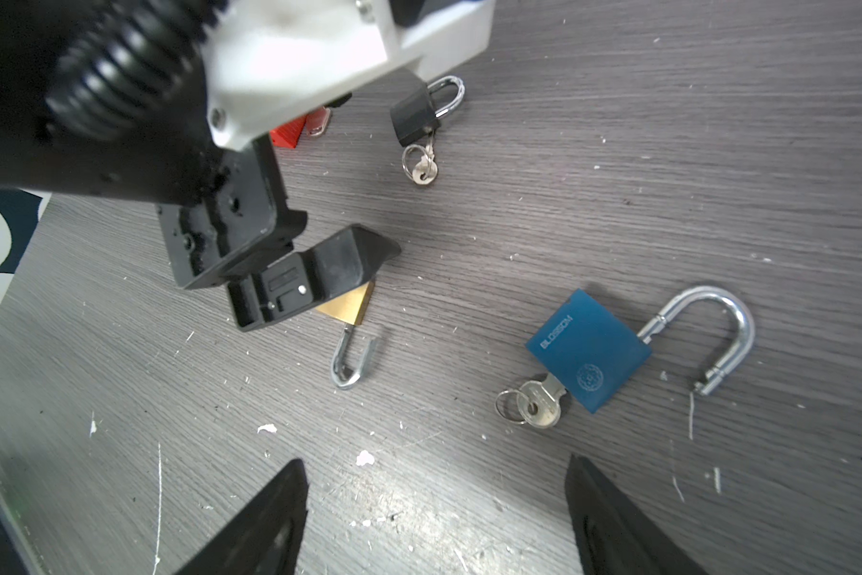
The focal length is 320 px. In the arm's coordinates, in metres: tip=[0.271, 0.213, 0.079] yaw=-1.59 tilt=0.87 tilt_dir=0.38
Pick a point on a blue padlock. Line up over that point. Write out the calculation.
Blue padlock: at (585, 346)
Where the gripper would land: (495, 445)
Offset right in the image ≈ 0.045 m
Offset up in the image ≈ 0.039 m
Image right, in the arm's axes = (cos(yaw), sin(yaw)) = (cos(-1.59), sin(-1.59)) = (-0.019, -1.000)
Image up, in the arm's axes = (-sin(yaw), cos(yaw)) = (1.000, -0.019)
Move = offset right · image right + offset up · image up = 0.045 · (-0.019, -1.000) + 0.039 · (1.000, -0.019) = (0.038, -0.046) m
Target = tip + move = (0.271, 0.213) + (0.038, -0.046) = (0.309, 0.167) m
Distance to move = √(0.038² + (-0.046)²) = 0.060 m
Lined up already (within 0.02 m)? 0.060 ≥ 0.02, so no
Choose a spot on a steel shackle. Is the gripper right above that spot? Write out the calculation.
Steel shackle: at (704, 292)
Where the gripper would land: (495, 445)
Offset right in the image ≈ 0.092 m
Offset up in the image ≈ 0.057 m
Image right, in the arm's axes = (cos(yaw), sin(yaw)) = (cos(-1.59), sin(-1.59)) = (-0.019, -1.000)
Image up, in the arm's axes = (-sin(yaw), cos(yaw)) = (1.000, -0.019)
Move = offset right · image right + offset up · image up = 0.092 · (-0.019, -1.000) + 0.057 · (1.000, -0.019) = (0.055, -0.093) m
Target = tip + move = (0.271, 0.213) + (0.055, -0.093) = (0.326, 0.120) m
Distance to move = √(0.055² + (-0.093)²) = 0.108 m
Lined up (within 0.02 m)? 0.108 ≥ 0.02, so no
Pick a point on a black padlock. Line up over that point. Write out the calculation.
Black padlock: at (413, 114)
Where the gripper would land: (495, 445)
Offset right in the image ≈ -0.037 m
Offset up in the image ≈ 0.181 m
Image right, in the arm's axes = (cos(yaw), sin(yaw)) = (cos(-1.59), sin(-1.59)) = (-0.019, -1.000)
Image up, in the arm's axes = (-sin(yaw), cos(yaw)) = (1.000, -0.019)
Move = offset right · image right + offset up · image up = -0.037 · (-0.019, -1.000) + 0.181 · (1.000, -0.019) = (0.182, 0.034) m
Target = tip + move = (0.271, 0.213) + (0.182, 0.034) = (0.453, 0.247) m
Distance to move = √(0.182² + 0.034²) = 0.185 m
Lined up already (within 0.02 m)? 0.185 ≥ 0.02, so no
